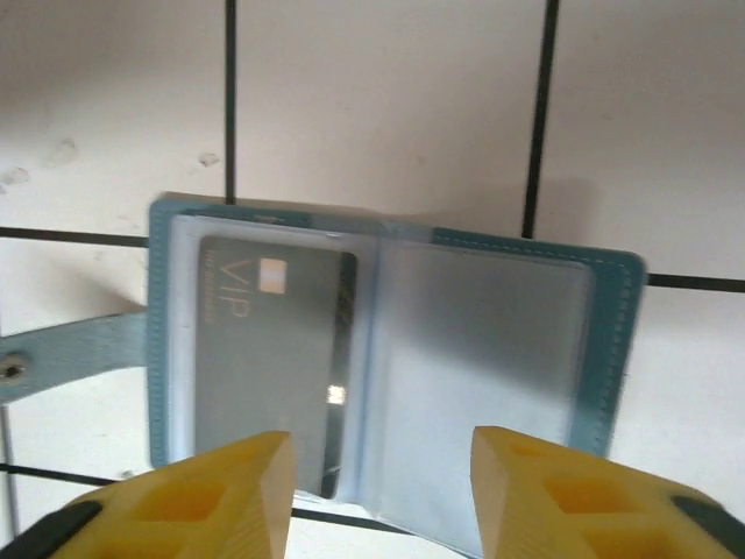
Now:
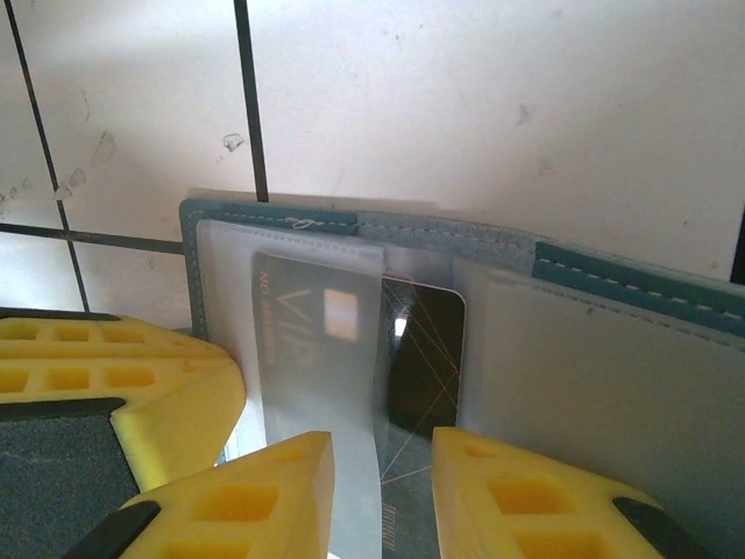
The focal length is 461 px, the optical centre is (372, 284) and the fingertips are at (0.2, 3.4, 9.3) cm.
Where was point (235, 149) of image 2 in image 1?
[210, 165]
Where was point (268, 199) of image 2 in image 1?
[235, 202]
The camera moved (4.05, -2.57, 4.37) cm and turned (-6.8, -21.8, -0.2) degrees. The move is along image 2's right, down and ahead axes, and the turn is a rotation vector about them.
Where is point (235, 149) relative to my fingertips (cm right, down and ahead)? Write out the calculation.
Same point in image 1: (210, 165)
Lens distortion: small
Without the rotation = (210, 165) rotated by (6.8, 21.8, 0.2) degrees = (390, 112)
Shift in x = 390 - 235 = 155 px
Pixels from centre = 390 - 372 = 18 px
Depth = (focal length · move right - pixels from centre · move ahead) / shift = (461 · 4.05 - 18 · 4.37) / 155 = (1867.05 - 78.66) / 155 = 1788.39 / 155 = 11.5 cm
Right of the camera = (x - centre x) · depth / focal length = (235 - 372) · 11.5 / 461 = -3.4 cm
Down from the camera = (y - centre y) · depth / focal length = (149 - 284) · 11.5 / 461 = -3.4 cm
Offset = (right, down, depth) - fingertips = (-3.4, -3.4, 11.5) - (0.2, 3.4, 9.3) = (-3.6, -6.8, 2.2) cm
Would the fingertips close on that exact spot? no
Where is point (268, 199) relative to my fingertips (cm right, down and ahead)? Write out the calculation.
Same point in image 1: (235, 202)
Lens distortion: small
Without the rotation = (235, 202) rotated by (6.8, 21.8, 0.2) degrees = (414, 148)
Shift in x = 414 - 268 = 146 px
Pixels from centre = 414 - 372 = 42 px
Depth = (focal length · move right - pixels from centre · move ahead) / shift = (461 · 4.05 - 42 · 4.37) / 146 = (1867.05 - 183.54) / 146 = 1683.51 / 146 = 11.5 cm
Right of the camera = (x - centre x) · depth / focal length = (268 - 372) · 11.5 / 461 = -2.6 cm
Down from the camera = (y - centre y) · depth / focal length = (199 - 284) · 11.5 / 461 = -2.1 cm
Offset = (right, down, depth) - fingertips = (-2.6, -2.1, 11.5) - (0.2, 3.4, 9.3) = (-2.8, -5.5, 2.2) cm
Would the fingertips close on that exact spot? no
